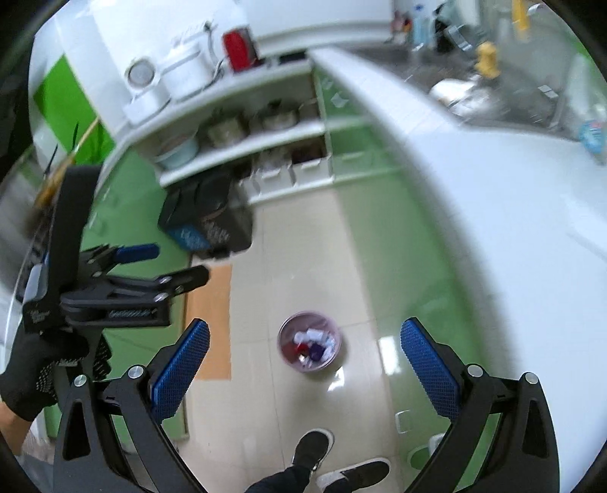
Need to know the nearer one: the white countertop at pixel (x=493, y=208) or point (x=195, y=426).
The white countertop at pixel (x=493, y=208).

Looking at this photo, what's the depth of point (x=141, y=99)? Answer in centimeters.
69.5 cm.

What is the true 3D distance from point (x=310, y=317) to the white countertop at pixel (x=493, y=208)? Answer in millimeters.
726 mm.

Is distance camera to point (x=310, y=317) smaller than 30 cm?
No.

